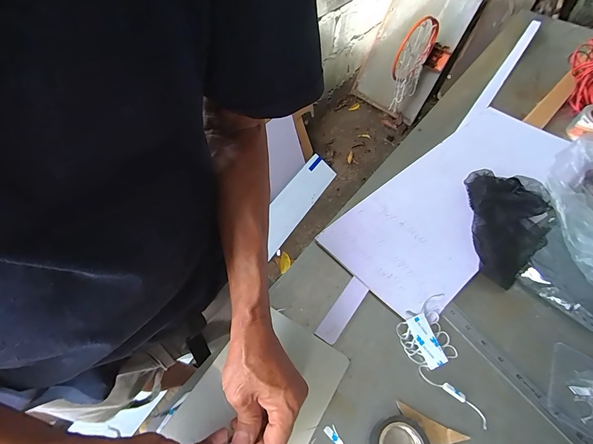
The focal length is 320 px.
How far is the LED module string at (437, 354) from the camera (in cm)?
40.5
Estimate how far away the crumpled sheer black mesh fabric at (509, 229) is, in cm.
51.6
